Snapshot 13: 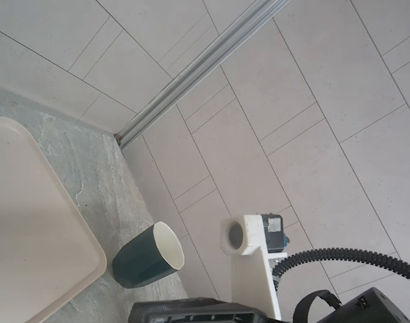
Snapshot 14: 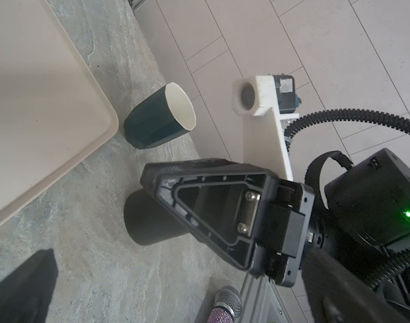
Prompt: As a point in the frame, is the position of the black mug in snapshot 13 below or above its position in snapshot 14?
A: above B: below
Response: B

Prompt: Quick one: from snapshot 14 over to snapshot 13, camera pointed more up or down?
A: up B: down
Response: A

